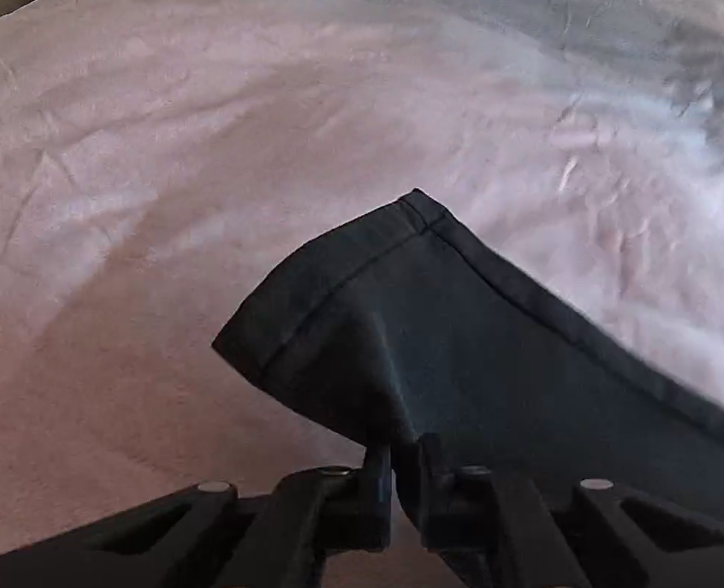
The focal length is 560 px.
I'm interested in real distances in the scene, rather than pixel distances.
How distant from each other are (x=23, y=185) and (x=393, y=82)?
0.362 m

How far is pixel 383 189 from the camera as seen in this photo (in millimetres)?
388

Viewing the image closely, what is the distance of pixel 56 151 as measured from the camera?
34.5cm

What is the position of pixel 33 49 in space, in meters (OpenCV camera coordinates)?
(-0.337, -0.248, 0.452)

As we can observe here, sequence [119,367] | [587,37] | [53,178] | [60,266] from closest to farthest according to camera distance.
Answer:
[119,367] → [60,266] → [53,178] → [587,37]

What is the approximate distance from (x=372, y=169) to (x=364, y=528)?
0.337m

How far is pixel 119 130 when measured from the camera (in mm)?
377

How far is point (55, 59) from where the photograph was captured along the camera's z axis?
1.433ft

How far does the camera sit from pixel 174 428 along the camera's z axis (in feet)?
0.745

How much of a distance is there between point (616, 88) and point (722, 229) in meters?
0.339

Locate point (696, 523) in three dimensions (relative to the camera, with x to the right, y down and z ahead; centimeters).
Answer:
(5.3, 3.7, 7.2)

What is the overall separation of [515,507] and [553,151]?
482 mm

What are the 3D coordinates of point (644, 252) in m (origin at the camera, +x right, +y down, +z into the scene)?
(0.232, -0.036, 0.416)

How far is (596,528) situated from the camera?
3.04 inches

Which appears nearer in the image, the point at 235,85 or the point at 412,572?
the point at 412,572

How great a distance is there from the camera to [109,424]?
0.728 feet

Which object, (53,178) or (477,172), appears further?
(477,172)

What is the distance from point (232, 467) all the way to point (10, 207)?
224 mm

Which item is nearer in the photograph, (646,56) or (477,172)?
(477,172)

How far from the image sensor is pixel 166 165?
14.18 inches

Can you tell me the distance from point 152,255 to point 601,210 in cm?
36.1

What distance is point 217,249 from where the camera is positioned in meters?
0.311

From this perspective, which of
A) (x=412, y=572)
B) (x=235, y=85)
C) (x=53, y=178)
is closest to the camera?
(x=412, y=572)
